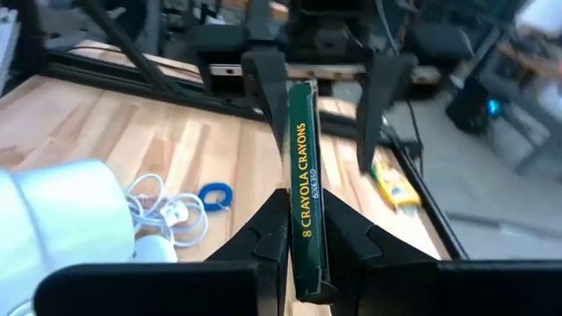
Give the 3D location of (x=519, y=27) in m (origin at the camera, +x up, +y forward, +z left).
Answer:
(1.395, 3.080, -2.597)

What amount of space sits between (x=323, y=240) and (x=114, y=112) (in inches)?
20.03

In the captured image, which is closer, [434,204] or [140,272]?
[140,272]

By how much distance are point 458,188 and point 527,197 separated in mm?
716

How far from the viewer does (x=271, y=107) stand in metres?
0.184

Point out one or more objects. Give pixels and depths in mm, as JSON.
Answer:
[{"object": "crayon box", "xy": [304, 206], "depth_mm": 87}]

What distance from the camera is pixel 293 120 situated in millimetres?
98

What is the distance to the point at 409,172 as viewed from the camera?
0.595 metres

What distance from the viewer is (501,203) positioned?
2.229 meters

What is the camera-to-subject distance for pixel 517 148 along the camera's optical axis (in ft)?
9.348

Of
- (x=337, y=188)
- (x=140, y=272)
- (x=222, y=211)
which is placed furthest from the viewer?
(x=337, y=188)

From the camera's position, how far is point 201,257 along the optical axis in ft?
1.106

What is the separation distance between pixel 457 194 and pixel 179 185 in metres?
2.303

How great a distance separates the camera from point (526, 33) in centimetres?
306.6

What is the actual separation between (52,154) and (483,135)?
146.29 inches

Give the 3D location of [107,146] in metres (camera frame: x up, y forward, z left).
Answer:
(0.015, 0.426, 0.258)

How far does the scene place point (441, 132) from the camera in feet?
9.638

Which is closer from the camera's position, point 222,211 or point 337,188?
point 222,211
